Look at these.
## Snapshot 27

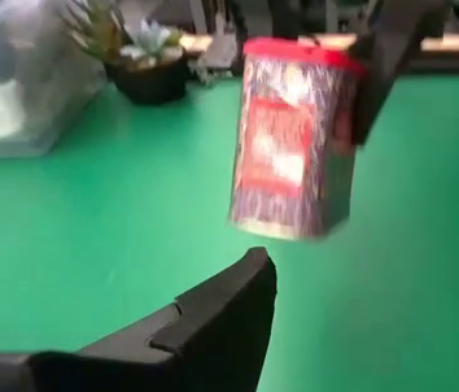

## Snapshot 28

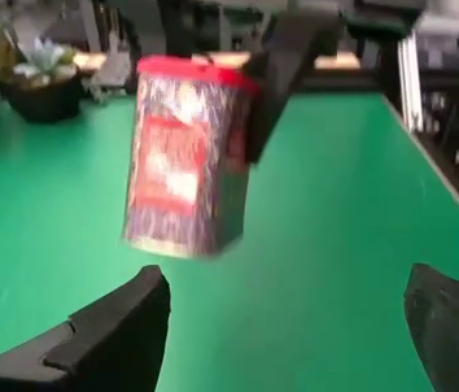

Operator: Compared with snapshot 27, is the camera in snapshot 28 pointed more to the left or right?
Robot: Right.
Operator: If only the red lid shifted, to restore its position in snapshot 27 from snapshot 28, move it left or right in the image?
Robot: Right.
